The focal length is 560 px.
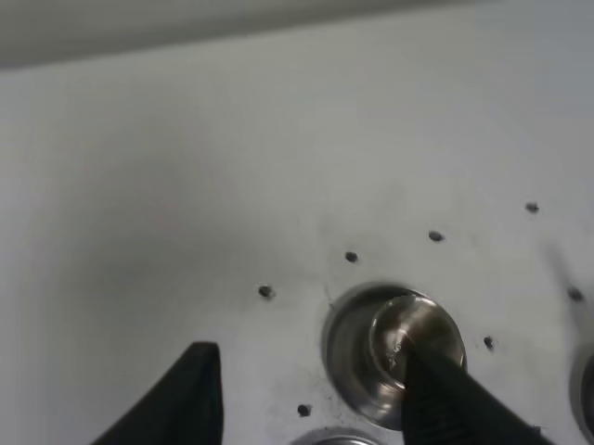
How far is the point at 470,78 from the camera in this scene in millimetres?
500

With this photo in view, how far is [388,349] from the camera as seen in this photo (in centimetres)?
36.3

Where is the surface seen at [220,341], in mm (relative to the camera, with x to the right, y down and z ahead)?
(-53, 75, 363)

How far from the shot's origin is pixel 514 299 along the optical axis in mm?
413

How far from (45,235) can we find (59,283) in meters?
0.036

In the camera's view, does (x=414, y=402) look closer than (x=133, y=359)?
Yes

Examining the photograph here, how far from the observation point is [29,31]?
0.448 meters

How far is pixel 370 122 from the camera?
1.512 ft

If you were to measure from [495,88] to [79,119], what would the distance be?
34.6 centimetres

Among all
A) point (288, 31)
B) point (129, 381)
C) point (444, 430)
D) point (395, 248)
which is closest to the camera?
point (444, 430)

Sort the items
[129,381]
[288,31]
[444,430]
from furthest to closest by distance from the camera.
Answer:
[288,31], [129,381], [444,430]

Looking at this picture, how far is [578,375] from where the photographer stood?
397mm

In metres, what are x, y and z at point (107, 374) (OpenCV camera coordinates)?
(-0.118, 0.090, 0.343)

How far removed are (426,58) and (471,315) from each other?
0.234 m

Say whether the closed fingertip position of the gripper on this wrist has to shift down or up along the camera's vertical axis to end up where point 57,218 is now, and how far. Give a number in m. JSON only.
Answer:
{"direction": "up", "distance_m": 0.035}

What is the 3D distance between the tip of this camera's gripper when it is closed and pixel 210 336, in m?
0.251

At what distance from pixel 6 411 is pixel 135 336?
80 millimetres

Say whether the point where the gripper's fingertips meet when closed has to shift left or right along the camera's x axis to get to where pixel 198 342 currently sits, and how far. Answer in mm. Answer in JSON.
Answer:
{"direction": "left", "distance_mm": 25}

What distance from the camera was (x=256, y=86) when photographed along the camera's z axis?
1.496 feet

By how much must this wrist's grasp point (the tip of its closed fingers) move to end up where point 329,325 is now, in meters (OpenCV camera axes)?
(0.015, 0.037, 0.256)

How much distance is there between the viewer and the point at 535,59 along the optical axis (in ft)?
1.717

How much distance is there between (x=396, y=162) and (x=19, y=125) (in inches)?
11.06

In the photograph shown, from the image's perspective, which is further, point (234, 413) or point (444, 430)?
point (234, 413)

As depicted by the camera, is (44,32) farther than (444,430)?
Yes

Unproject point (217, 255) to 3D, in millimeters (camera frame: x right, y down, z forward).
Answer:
(-58, 20, 389)

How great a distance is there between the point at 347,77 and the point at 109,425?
32.1 cm

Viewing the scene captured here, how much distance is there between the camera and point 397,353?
0.359 m
